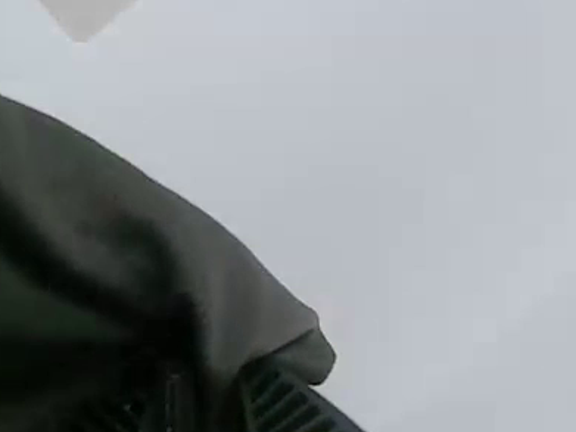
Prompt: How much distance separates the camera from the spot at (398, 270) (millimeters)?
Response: 598 millimeters

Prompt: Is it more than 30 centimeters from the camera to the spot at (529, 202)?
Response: yes

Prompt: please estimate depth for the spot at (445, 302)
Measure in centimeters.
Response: 60.5 centimeters

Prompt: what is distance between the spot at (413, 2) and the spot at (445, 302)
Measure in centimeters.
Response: 26.1 centimeters

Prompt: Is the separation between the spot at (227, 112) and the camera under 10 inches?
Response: no

